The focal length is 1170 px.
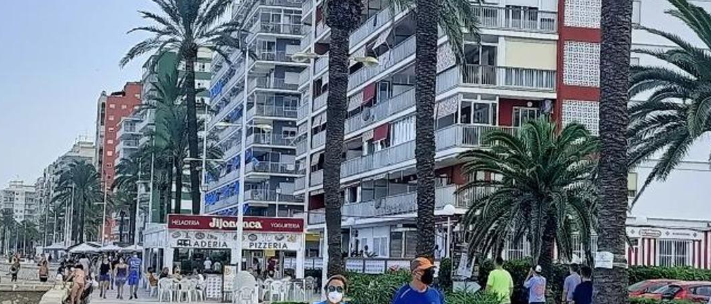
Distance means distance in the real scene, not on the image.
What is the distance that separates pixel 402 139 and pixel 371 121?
5.83m

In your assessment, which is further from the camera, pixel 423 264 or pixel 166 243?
pixel 166 243

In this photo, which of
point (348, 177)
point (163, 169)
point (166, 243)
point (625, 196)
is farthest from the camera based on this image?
point (163, 169)

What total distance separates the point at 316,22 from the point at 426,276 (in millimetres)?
67990

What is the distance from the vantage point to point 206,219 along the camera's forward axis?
42415 millimetres

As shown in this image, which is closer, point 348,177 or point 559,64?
point 559,64

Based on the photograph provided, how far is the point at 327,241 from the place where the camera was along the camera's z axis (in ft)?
86.1

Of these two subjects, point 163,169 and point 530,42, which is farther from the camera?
point 163,169

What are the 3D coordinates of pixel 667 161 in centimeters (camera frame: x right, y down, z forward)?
(657, 19, 2473)

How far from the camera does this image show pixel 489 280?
80.1ft

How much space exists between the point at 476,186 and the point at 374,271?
11692mm

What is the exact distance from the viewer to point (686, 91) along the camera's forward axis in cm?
2550

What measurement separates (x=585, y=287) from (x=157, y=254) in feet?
119

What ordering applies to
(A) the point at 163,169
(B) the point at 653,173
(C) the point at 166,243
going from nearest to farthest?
(B) the point at 653,173 → (C) the point at 166,243 → (A) the point at 163,169

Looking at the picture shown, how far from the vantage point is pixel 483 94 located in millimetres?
47700

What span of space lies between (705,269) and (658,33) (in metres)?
20.0

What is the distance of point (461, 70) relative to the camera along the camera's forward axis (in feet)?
146

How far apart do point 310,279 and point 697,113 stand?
20.8 m

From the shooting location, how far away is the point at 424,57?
71.6 feet

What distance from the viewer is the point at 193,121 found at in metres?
52.3

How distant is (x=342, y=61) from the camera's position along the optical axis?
88.6 feet

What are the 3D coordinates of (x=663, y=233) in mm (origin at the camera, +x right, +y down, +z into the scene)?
(12401, 3291, 47343)

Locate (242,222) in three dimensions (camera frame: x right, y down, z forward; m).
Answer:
(-3.99, 2.49, 41.32)
